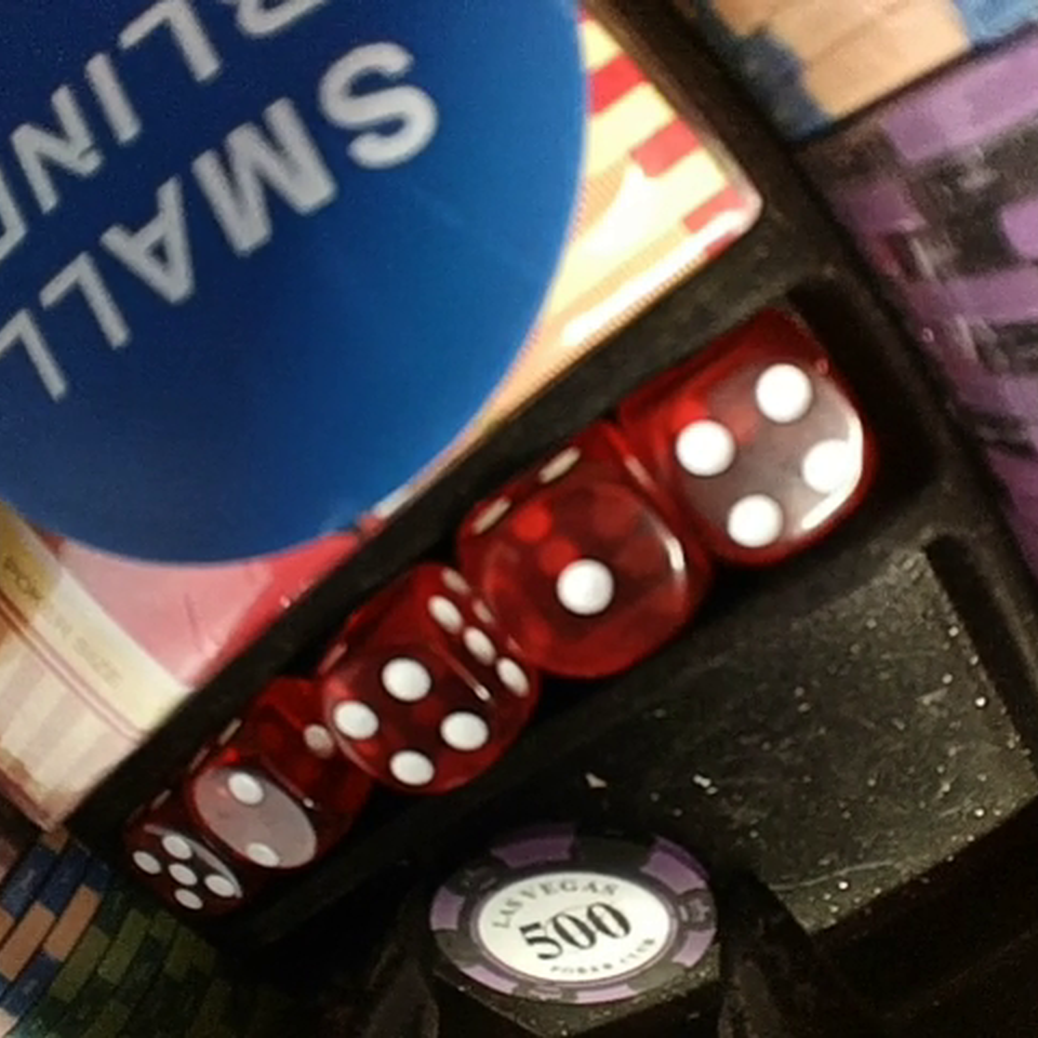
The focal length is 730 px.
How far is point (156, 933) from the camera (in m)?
0.072
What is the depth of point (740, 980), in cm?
7.9
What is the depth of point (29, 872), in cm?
6.3
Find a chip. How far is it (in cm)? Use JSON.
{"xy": [567, 917], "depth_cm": 8.6}
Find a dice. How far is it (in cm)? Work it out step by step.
Location: (582, 556)
Opposite edges: (523, 476), (650, 651)
Apparent size = √((650 - 523)² + (651 - 476)²) = 216 px
Real size ≈ 1.7 cm
Distance = focal length × real size / apparent size = 730 × 1.7 / 216 = 5.7 cm
